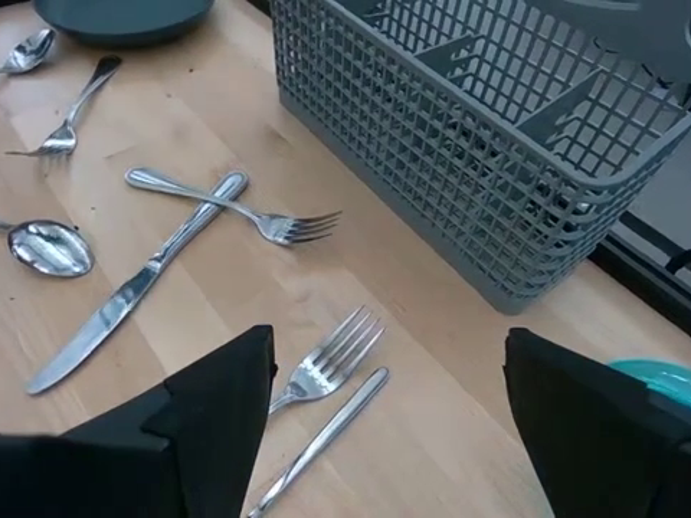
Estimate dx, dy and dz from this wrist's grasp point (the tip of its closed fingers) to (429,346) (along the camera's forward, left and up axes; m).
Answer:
(0.196, -0.045, -0.038)

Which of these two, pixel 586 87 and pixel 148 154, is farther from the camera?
pixel 148 154

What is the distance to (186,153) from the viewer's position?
40.4 cm

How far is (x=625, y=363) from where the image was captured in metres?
0.297

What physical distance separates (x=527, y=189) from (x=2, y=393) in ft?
1.066

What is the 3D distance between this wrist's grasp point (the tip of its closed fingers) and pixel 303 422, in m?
0.181

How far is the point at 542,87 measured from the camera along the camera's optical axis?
0.319 meters

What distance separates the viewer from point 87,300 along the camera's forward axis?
31.1cm

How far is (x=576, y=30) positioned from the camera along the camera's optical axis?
0.973 ft

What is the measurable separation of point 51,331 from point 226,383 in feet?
0.923

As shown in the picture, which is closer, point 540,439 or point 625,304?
point 540,439

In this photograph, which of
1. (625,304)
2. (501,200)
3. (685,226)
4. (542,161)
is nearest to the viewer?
(542,161)

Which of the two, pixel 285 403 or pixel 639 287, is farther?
pixel 639 287

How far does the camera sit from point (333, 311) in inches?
12.50

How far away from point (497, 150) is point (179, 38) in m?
0.413

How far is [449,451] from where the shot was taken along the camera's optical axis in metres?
0.265

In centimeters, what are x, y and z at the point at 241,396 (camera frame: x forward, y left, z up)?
(7.9, 1.8, -2.4)

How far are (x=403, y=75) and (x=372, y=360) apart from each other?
7.22 inches

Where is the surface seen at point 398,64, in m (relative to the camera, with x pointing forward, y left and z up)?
(0.296, -0.034, 0.124)

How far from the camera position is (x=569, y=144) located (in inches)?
13.03

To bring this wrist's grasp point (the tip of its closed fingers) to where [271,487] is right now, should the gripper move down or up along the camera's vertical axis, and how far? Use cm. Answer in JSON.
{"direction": "down", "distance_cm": 10.4}

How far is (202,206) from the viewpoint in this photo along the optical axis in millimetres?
363

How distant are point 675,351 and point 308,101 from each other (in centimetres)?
34.0

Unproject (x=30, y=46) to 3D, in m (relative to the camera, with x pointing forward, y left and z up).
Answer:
(0.458, 0.313, 0.211)

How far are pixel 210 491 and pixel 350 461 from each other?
0.680 ft

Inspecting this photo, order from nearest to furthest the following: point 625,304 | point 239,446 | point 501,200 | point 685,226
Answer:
point 239,446
point 501,200
point 625,304
point 685,226

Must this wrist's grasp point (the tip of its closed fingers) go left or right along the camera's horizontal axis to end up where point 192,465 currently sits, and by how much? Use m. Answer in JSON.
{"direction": "left", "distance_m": 0.031}
